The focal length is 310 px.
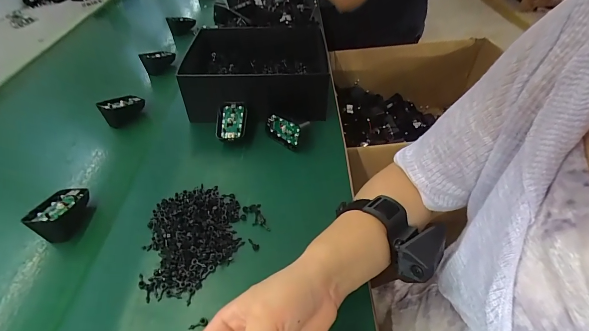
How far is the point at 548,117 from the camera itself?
0.192 meters

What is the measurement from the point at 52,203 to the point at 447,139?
446mm

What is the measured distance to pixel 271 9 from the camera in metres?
0.718

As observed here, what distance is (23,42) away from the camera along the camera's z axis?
76.1 cm

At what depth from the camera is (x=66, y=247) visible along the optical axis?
1.193 ft

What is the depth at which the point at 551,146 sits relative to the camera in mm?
185

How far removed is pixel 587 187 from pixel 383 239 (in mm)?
152

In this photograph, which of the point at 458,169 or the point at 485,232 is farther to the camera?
the point at 458,169

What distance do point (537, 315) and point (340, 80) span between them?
77.3 centimetres

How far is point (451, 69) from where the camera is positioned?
868mm

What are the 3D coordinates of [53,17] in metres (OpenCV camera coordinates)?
(-0.649, -0.399, 0.838)

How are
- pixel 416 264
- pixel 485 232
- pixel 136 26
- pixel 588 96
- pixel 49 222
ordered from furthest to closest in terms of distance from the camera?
pixel 136 26 → pixel 49 222 → pixel 416 264 → pixel 485 232 → pixel 588 96

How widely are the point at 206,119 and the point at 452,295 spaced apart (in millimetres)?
435

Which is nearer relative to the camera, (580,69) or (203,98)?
(580,69)

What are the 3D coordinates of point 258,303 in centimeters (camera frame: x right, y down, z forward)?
(-2.4, 9.4, 21.0)

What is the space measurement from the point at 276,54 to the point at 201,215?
0.404m

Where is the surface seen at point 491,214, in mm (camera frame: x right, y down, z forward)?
(146, 36, 231)

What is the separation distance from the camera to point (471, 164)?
0.896 feet

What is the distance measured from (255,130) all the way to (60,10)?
79.4 centimetres

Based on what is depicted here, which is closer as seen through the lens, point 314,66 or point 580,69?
point 580,69

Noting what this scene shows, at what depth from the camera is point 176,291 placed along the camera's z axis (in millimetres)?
317

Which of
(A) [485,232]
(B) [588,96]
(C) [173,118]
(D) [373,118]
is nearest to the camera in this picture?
(B) [588,96]

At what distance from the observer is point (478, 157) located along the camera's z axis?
10.36 inches
